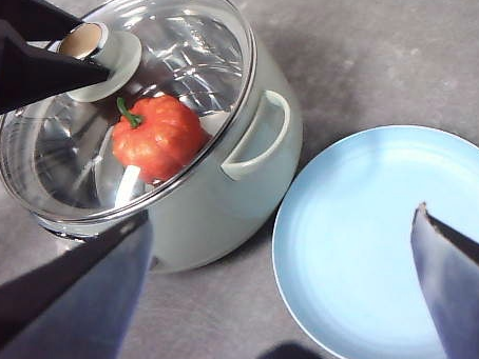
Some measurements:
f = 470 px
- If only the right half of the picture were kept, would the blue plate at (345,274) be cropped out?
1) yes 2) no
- 2) no
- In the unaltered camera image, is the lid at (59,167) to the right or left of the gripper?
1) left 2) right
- 1) left
